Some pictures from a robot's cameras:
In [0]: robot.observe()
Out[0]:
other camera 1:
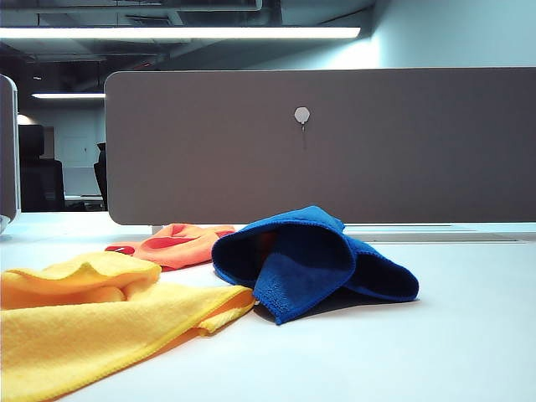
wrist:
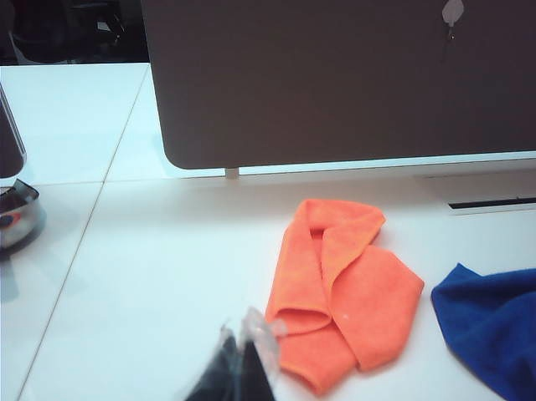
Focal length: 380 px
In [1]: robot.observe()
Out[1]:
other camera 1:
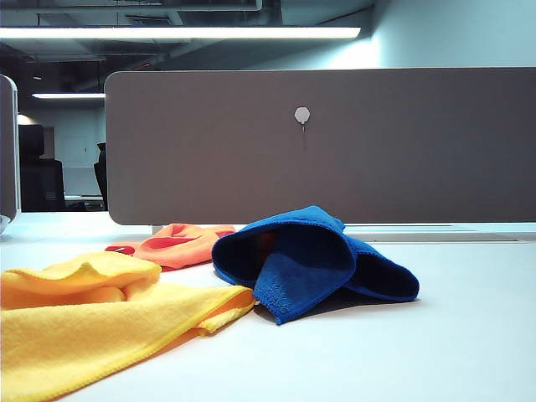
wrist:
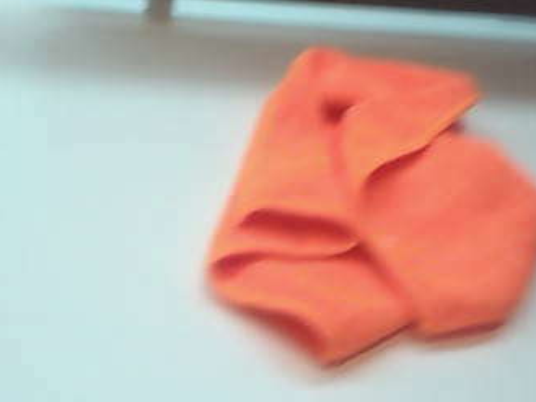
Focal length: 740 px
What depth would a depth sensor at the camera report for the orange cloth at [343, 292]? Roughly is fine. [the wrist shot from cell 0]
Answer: 16 in from the camera.
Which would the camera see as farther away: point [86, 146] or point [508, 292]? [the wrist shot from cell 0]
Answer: That's point [86, 146].
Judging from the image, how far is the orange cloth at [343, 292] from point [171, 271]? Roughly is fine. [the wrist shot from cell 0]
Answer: Best guess: 8 in.
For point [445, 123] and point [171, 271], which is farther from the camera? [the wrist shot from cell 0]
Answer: point [445, 123]
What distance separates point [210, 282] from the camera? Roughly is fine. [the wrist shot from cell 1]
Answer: Its depth is about 12 in.
